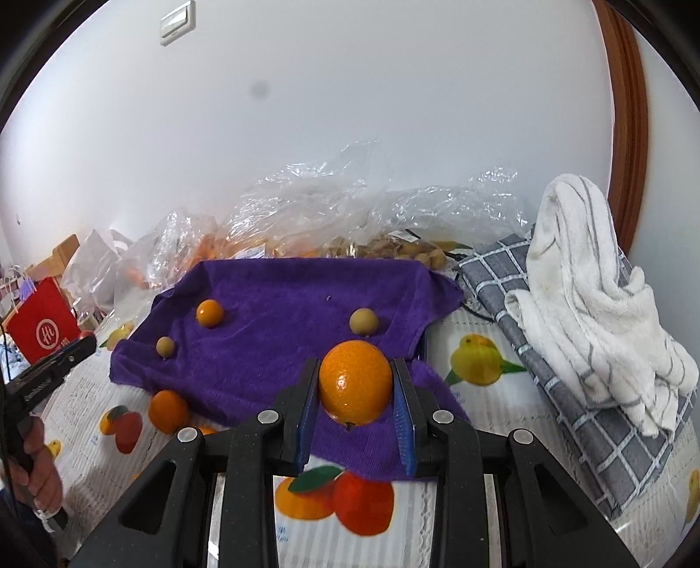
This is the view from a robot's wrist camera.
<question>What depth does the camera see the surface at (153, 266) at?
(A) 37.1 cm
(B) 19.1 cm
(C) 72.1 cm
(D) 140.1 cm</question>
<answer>A</answer>
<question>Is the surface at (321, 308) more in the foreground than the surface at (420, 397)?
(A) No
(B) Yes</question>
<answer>A</answer>
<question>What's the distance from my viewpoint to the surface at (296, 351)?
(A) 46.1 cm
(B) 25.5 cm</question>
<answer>B</answer>
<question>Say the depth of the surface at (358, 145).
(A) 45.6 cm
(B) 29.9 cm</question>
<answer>B</answer>
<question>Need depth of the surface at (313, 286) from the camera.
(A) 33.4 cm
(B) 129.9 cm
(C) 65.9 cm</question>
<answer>A</answer>
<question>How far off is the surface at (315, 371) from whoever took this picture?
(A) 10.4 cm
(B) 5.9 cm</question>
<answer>A</answer>
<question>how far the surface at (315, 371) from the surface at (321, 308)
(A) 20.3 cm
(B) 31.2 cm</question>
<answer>A</answer>
